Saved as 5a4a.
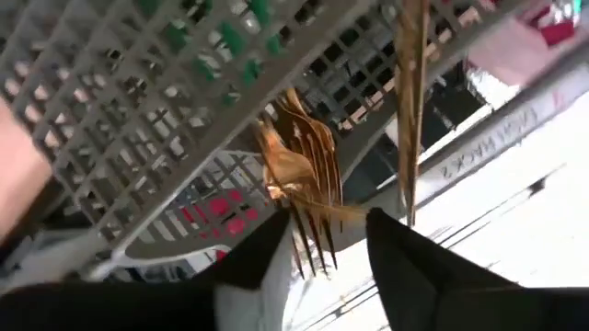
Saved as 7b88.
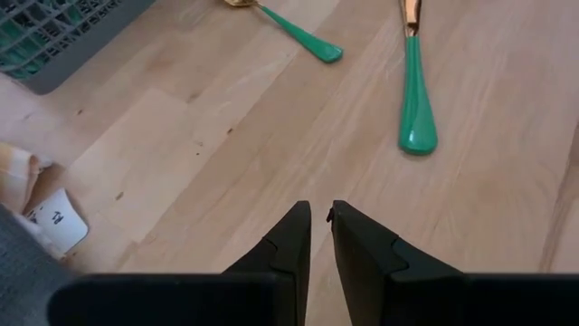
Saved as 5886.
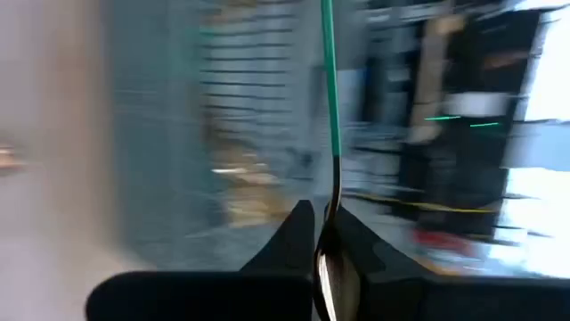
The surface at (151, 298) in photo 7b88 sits 3 cm from the camera.
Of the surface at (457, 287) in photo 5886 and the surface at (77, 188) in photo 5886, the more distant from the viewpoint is the surface at (77, 188) in photo 5886.
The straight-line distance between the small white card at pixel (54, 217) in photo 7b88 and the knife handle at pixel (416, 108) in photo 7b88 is 25 cm.
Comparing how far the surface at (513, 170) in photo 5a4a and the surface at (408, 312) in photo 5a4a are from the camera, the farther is the surface at (513, 170) in photo 5a4a.
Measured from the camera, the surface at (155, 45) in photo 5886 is 30 cm away.
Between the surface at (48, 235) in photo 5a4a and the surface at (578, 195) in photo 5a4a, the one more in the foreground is the surface at (48, 235) in photo 5a4a.
